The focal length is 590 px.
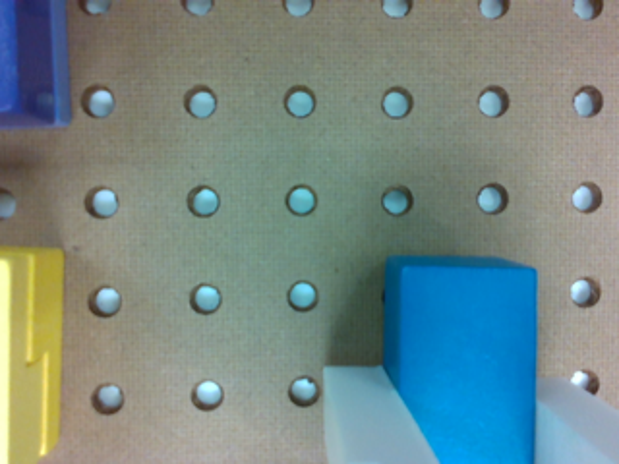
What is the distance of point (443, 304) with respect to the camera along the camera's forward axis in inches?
5.05

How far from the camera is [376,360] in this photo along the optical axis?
158 mm

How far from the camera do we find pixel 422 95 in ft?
0.509

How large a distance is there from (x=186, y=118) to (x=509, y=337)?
9.3 centimetres

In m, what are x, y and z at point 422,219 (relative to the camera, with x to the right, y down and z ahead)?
(0.030, -0.003, 0.157)

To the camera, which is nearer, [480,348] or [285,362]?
[480,348]

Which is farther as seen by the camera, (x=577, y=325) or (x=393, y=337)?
(x=577, y=325)

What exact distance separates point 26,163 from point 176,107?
40mm

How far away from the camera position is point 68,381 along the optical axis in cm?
15.3

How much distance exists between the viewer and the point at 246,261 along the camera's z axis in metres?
0.154

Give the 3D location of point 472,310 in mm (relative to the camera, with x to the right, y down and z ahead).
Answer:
(35, 17, 128)

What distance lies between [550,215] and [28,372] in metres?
0.134

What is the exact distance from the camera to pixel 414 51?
155 mm

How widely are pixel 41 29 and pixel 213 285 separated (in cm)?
7.1

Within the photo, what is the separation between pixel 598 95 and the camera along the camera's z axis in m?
0.159

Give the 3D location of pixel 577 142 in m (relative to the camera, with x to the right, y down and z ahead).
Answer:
(0.070, -0.023, 0.158)

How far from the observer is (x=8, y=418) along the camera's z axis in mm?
124

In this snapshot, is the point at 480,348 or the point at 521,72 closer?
the point at 480,348

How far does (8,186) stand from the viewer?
15.0 centimetres

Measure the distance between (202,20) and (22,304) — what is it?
0.264 feet

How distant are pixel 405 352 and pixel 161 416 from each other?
0.068 m
